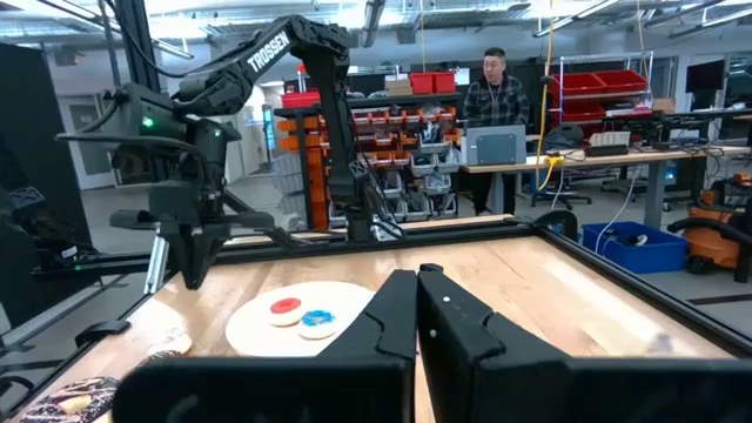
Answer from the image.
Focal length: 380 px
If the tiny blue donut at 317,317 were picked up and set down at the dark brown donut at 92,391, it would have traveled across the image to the left.
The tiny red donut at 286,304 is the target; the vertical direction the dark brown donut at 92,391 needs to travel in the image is up.
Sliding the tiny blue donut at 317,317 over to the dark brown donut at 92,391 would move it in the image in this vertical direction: down.
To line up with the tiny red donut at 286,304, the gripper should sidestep left.
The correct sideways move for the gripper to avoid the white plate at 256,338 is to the right.
